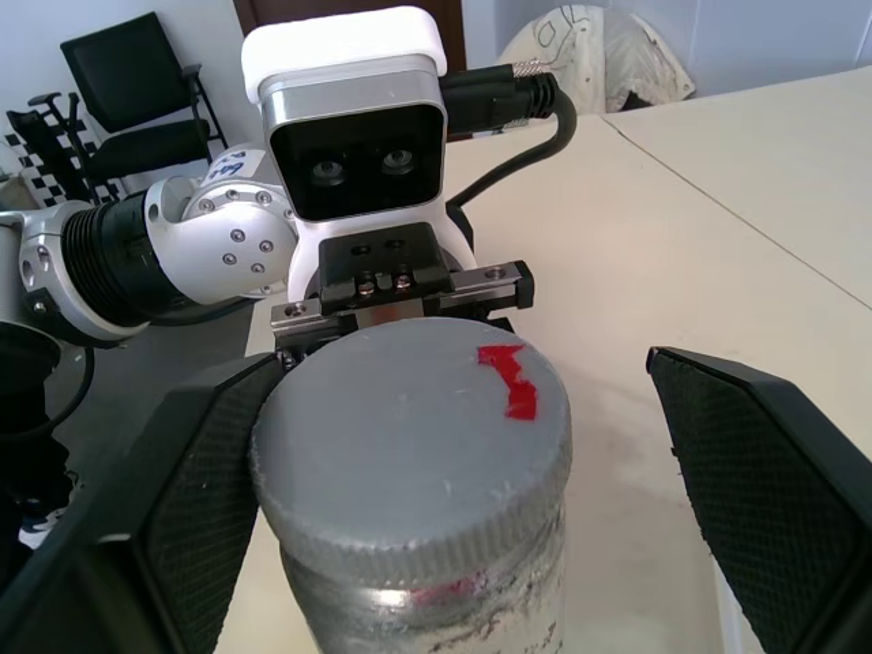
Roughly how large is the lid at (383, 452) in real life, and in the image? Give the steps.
Real size ≈ 4.4 cm
Edge pixels: (252, 452), (570, 452)
Apparent size = 570 - 252 = 318 px
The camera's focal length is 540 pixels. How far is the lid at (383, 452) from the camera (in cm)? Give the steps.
Depth = focal length × real size / apparent size = 540 × 4.4 / 318 = 7.5 cm
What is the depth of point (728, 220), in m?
0.42
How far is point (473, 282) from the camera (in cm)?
15.2
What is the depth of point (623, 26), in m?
1.09
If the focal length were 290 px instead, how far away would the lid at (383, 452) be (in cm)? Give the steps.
Depth = focal length × real size / apparent size = 290 × 4.4 / 318 = 4.0 cm
